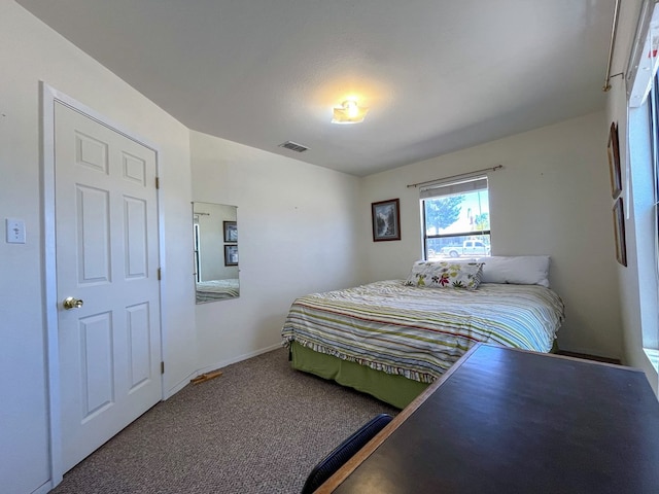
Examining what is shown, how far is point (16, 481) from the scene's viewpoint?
1.34m

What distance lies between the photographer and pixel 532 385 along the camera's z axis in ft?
2.85

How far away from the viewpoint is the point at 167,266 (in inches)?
98.6

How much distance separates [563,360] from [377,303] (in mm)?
1519

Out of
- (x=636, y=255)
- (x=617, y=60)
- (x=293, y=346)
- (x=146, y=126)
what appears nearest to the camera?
(x=636, y=255)

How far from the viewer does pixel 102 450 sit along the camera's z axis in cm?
177

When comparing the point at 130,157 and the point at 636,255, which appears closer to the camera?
the point at 636,255

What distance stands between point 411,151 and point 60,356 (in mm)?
3686

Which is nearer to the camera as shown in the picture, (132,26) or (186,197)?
(132,26)

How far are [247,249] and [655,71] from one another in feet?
10.3

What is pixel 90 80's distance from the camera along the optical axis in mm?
1836

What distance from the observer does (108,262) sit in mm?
1940

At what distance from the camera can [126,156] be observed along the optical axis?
210cm

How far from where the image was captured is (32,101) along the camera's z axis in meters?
1.50

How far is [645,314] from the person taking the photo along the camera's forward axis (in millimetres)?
1521

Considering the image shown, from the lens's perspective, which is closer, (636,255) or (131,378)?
(636,255)

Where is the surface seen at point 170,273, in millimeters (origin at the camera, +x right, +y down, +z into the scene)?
(-1347, 222, 2535)

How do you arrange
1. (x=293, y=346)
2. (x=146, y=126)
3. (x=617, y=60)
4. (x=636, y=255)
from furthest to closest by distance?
1. (x=293, y=346)
2. (x=146, y=126)
3. (x=617, y=60)
4. (x=636, y=255)

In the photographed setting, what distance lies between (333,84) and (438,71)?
736 millimetres

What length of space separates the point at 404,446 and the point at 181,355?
249 centimetres

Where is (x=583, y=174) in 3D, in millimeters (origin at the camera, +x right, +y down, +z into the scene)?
(2496, -714, 2943)

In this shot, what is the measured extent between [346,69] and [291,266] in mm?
2345

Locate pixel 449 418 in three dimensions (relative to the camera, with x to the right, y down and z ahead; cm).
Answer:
(29, 42, 72)
